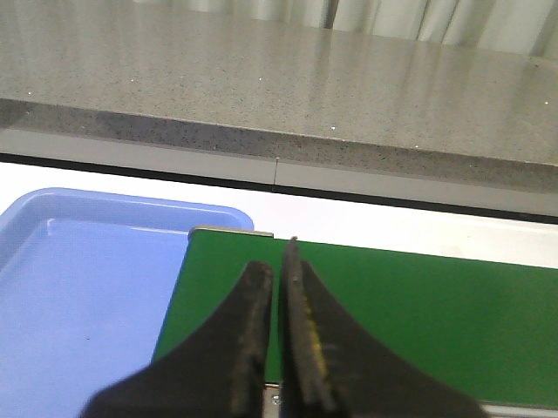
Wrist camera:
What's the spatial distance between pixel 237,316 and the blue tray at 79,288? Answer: ~38.8 cm
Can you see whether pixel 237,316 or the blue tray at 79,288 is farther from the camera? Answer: The blue tray at 79,288
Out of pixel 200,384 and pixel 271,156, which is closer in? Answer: Pixel 200,384
